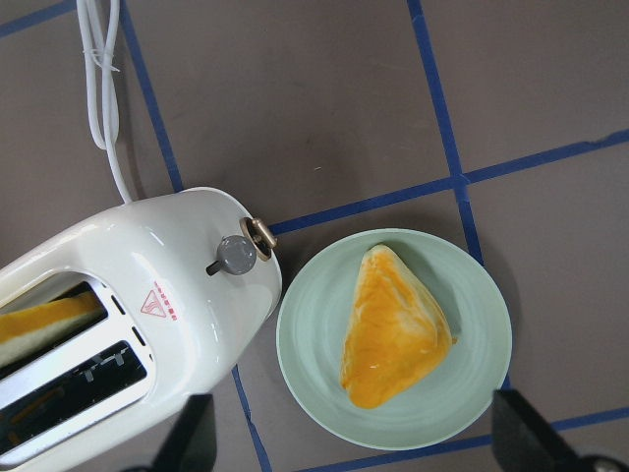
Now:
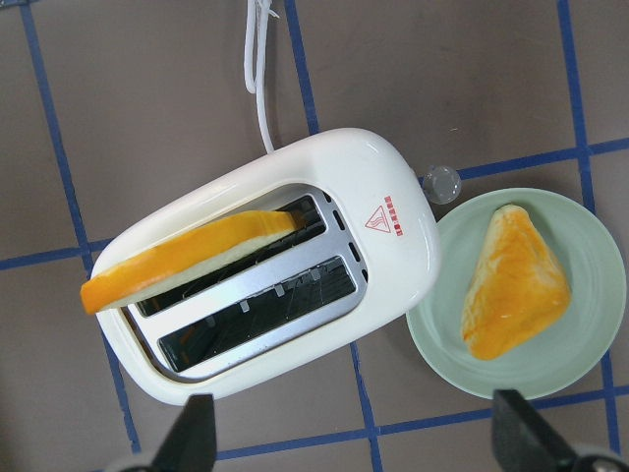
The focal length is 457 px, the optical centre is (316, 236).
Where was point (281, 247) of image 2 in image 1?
[71, 333]
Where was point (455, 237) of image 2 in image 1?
[330, 280]
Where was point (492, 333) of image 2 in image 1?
[366, 383]
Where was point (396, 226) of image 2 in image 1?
[170, 310]
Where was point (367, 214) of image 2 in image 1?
[140, 300]
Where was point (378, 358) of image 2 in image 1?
[269, 405]
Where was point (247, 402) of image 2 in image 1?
[146, 452]
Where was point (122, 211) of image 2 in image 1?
hidden
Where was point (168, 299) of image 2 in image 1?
out of view
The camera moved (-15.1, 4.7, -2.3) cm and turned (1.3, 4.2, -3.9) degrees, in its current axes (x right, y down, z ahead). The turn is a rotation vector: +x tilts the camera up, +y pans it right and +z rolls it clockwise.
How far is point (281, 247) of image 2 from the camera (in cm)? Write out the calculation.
Same point in image 1: (71, 333)
Lens distortion: small
Without the rotation = (71, 333) rotated by (-1.3, -4.2, 3.9) degrees = (18, 330)
Disparity in x = 18 - 281 = -263 px
Pixels from centre = 18 - 316 = -298 px
Depth = (focal length * move right - pixels from centre * move ahead) / disparity = (457 * (-15.1) - (-298) * (-2.3)) / (-263) = (-6900.7 - 685.4) / (-263) = -7586.1 / (-263) = 28.8 cm
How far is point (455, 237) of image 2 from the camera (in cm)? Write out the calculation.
Same point in image 1: (330, 280)
Lens distortion: small
Without the rotation = (330, 280) rotated by (-1.3, -4.2, 3.9) degrees = (293, 290)
Disparity in x = 293 - 455 = -162 px
Pixels from centre = 293 - 316 = -23 px
Depth = (focal length * move right - pixels from centre * move ahead) / disparity = (457 * (-15.1) - (-23) * (-2.3)) / (-162) = (-6900.7 - 52.9) / (-162) = -6953.6 / (-162) = 42.9 cm
